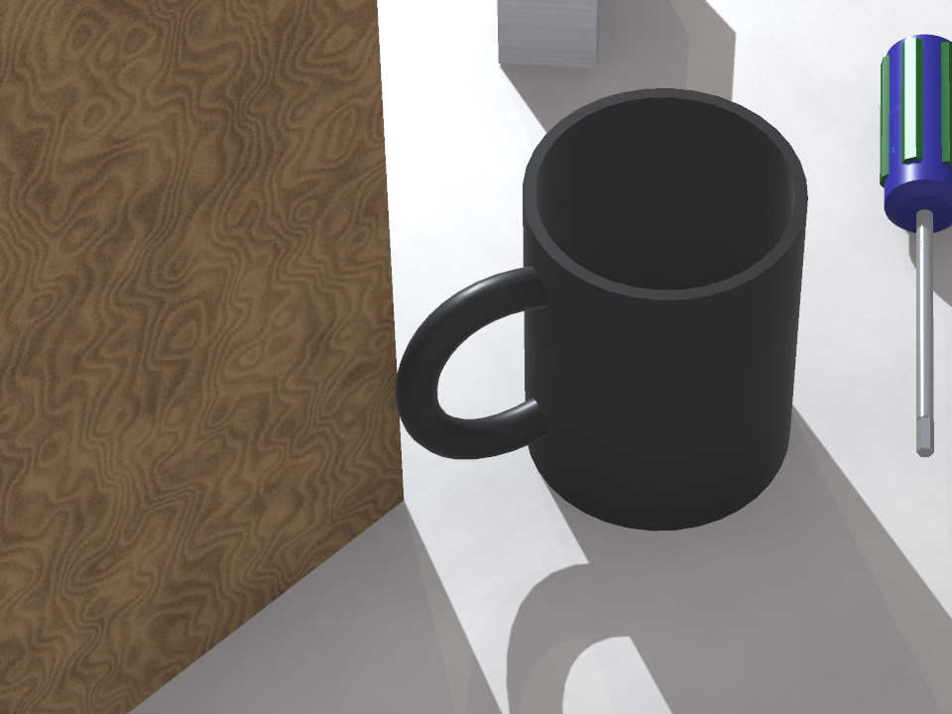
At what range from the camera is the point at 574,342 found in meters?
0.863

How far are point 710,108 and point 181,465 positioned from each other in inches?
6.09

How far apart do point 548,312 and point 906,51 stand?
0.165m

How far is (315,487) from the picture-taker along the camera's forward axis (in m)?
0.879

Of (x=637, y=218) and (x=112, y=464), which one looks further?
(x=637, y=218)

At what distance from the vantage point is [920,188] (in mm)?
950

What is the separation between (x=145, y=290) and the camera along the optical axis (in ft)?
2.558

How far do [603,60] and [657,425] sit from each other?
165mm

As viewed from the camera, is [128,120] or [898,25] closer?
[128,120]

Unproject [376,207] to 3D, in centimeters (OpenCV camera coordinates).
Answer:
(-2.2, -3.3, 82.7)

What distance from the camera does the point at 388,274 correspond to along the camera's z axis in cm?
84.7

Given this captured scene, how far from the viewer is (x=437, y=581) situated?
0.898 metres

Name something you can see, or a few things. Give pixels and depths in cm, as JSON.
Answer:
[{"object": "mug", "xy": [629, 359], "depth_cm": 85.8}]

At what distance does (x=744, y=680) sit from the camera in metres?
0.878

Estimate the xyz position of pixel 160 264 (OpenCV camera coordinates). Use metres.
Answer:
(-0.066, -0.019, 0.778)

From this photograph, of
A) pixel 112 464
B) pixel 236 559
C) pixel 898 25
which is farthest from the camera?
pixel 898 25

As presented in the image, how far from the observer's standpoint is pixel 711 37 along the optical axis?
3.323 ft

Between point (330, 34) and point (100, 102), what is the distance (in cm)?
6.5
